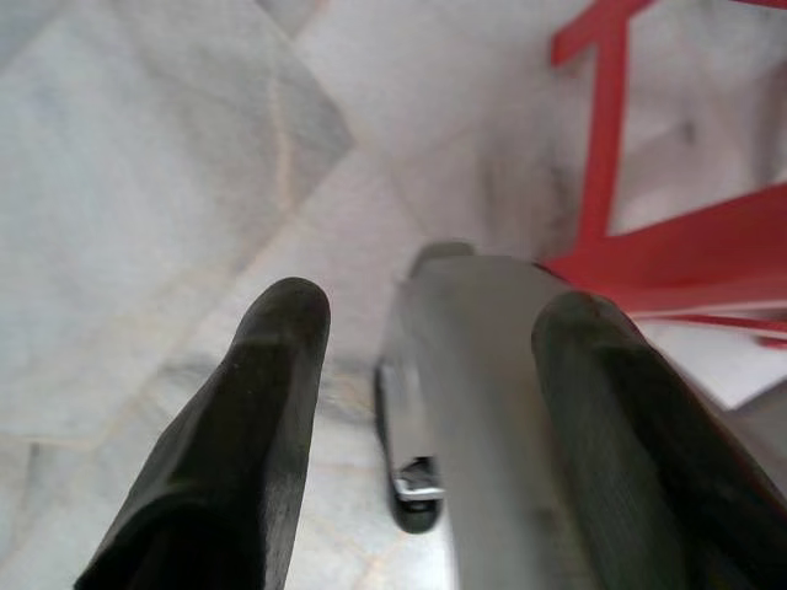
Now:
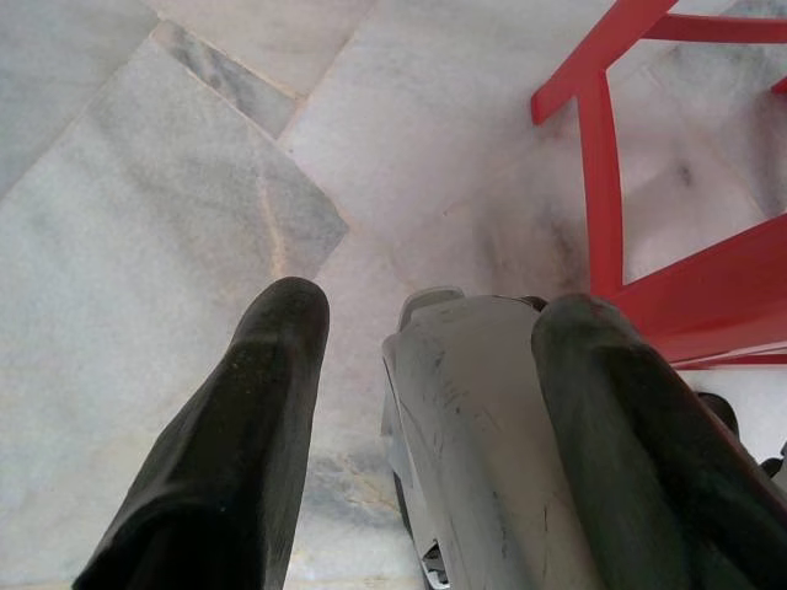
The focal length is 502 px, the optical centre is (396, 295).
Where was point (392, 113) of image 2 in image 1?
[412, 29]
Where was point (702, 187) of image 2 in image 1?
[702, 147]
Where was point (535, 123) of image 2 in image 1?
[552, 63]
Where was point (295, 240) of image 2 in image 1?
[302, 148]
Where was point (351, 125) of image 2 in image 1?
[369, 37]
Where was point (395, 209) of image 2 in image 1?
[403, 130]
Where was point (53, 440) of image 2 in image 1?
[56, 312]
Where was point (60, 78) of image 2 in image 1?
out of view
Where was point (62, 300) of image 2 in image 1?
[66, 179]
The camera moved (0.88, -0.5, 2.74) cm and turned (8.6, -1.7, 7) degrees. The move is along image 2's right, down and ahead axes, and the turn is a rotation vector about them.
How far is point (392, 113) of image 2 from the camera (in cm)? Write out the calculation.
Same point in image 1: (412, 29)
Lens distortion: small
With the camera's turn undone = (412, 29) rotated by (-8.6, 1.7, -7) degrees = (399, 118)
Disparity in x = 399 − 392 = 7 px, too small to triangulate
Estimated depth ≈ 57.6 cm
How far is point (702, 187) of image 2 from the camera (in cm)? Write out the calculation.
Same point in image 1: (702, 147)
Lens distortion: small
With the camera's turn undone = (702, 147) rotated by (-8.6, 1.7, -7) degrees = (695, 188)
Disparity in x = 695 − 702 = -7 px, too small to triangulate
Estimated depth ≈ 58.0 cm
